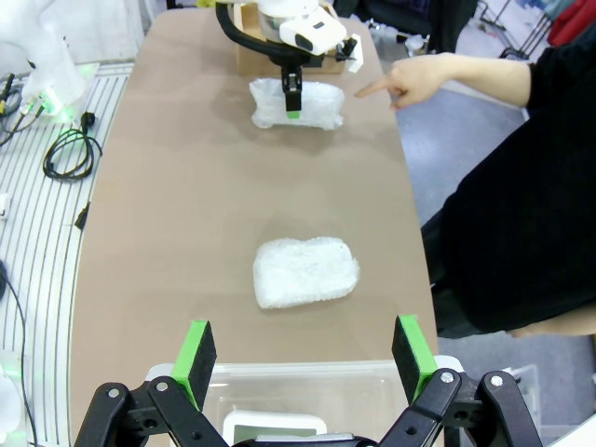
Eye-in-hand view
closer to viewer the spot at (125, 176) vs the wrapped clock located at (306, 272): The wrapped clock located at (306, 272).
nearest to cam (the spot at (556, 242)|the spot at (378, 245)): The spot at (556, 242).
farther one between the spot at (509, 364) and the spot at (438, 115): The spot at (438, 115).
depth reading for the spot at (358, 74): 74.4 centimeters.
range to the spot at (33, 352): 51.4 centimeters.
